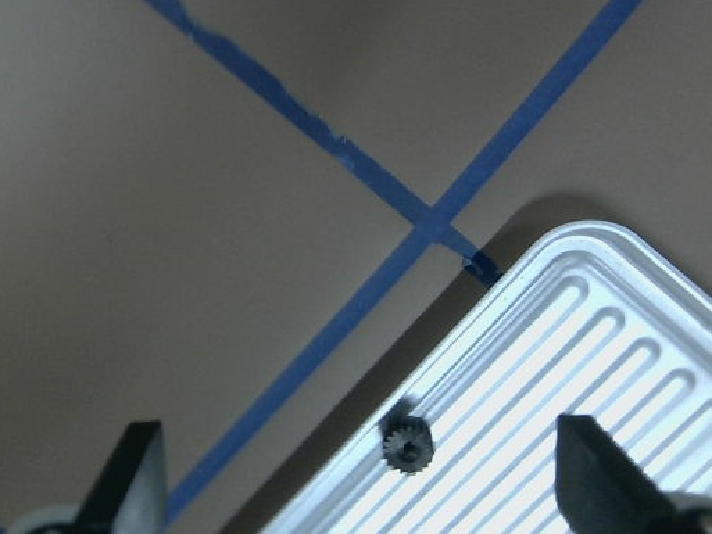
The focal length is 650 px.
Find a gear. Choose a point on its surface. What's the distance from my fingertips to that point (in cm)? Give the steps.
Where the fingertips would meet: pixel (355, 433), depth ≈ 16.0 cm
Gear: pixel (408, 450), depth ≈ 26.9 cm
Forward = object depth - fingertip depth = 26.9 - 16.0 = 10.9 cm
Right of the fingertips ≈ 3.0 cm
Down from the fingertips ≈ 4.6 cm
Total distance = √(forward² + right² + down²) = √(10.9² + 3.0² + 4.6²) = 12.2 cm
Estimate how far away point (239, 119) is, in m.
0.26
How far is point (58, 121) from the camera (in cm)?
26.7
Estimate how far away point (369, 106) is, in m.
0.26
